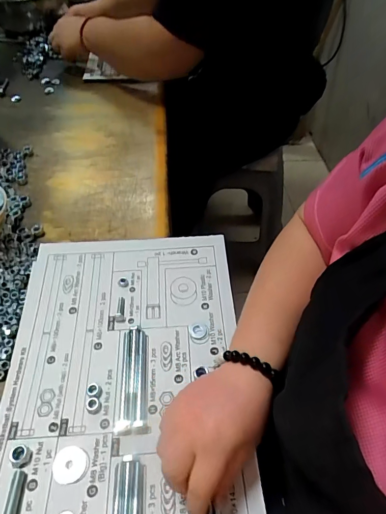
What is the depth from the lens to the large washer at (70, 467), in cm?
31.6
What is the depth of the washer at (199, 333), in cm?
39.5
